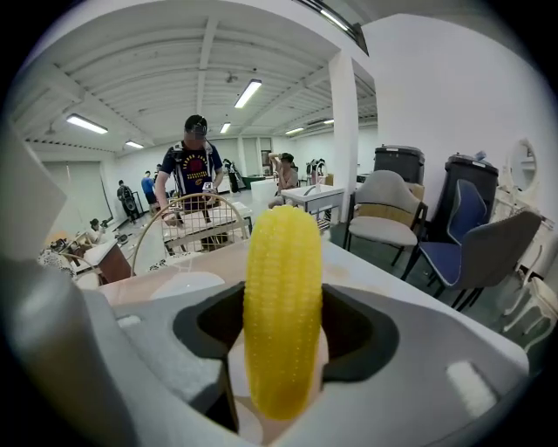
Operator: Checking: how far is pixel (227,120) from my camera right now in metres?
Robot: I'd say 3.57 metres.
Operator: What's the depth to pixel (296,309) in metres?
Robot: Roughly 0.07 metres.
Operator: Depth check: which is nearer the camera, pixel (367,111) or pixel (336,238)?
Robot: Pixel (336,238) is closest.
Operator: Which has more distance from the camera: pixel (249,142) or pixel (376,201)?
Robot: Pixel (249,142) is deeper.
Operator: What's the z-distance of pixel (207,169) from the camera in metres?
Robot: It's about 1.09 metres away.
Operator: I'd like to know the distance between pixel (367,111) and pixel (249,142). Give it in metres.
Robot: About 4.47 metres apart.
